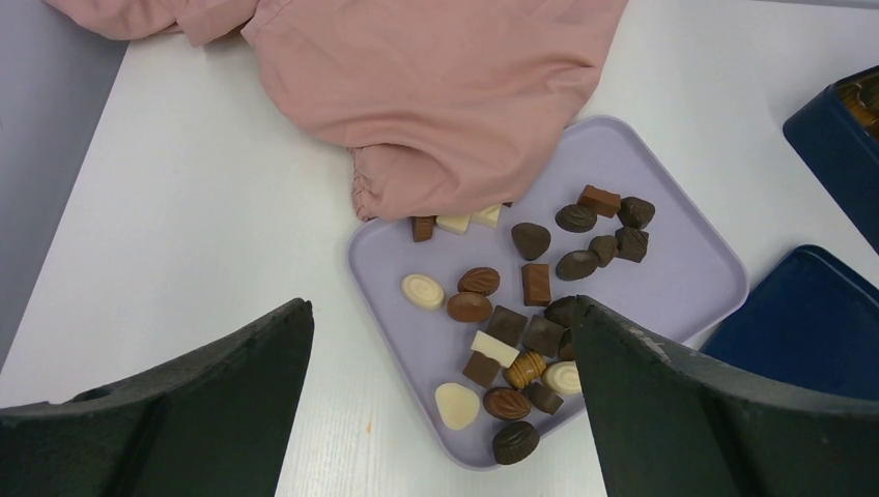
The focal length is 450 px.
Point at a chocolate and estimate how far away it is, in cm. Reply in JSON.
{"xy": [532, 237], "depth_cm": 37.9}
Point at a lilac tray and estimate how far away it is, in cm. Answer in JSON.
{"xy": [676, 292], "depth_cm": 39.2}
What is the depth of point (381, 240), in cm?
39.2
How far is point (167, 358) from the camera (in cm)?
34.9
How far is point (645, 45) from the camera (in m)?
0.50
